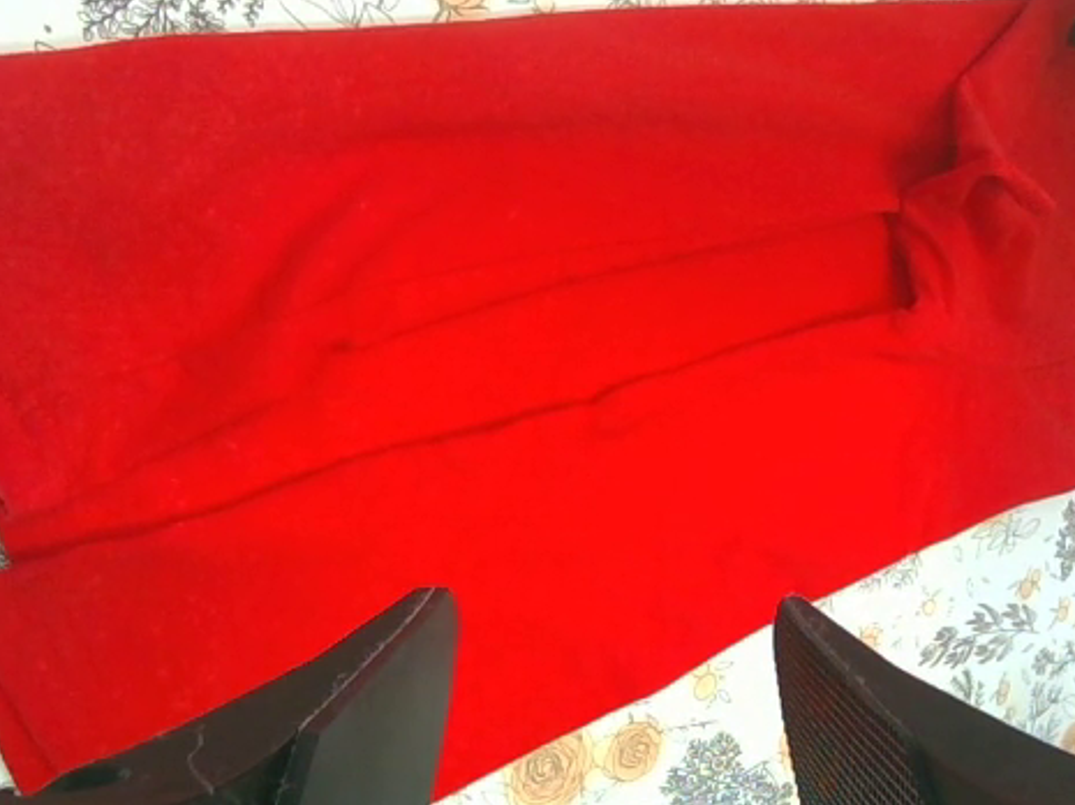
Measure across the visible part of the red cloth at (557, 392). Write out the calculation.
Actual size ≈ 25.1 cm
Endpoints: (533, 21), (579, 725)
Apparent size = √((579 − 533)² + (725 − 21)²) = 706 px
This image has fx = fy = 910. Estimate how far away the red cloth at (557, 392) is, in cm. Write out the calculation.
Distance = focal length × actual size ÷ apparent size = 910 × 25.1 ÷ 706 = 32.4 cm
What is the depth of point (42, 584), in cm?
24.2
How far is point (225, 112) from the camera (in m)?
0.25
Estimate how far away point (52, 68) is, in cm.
22.5
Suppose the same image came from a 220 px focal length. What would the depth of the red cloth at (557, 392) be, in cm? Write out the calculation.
Distance = focal length × actual size ÷ apparent size = 220 × 25.1 ÷ 706 = 7.8 cm
